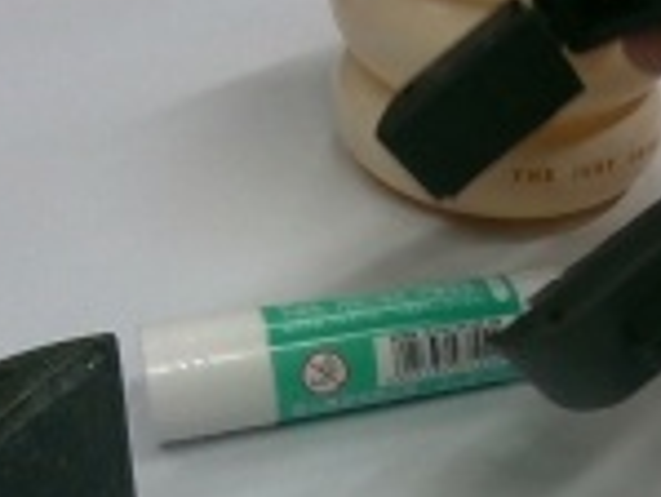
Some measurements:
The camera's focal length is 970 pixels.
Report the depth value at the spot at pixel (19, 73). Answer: Somewhere near 352 mm.
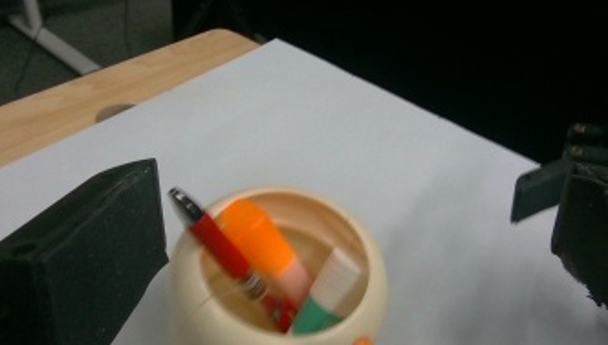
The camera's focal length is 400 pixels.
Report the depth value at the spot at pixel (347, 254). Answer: Somewhere near 205 mm.
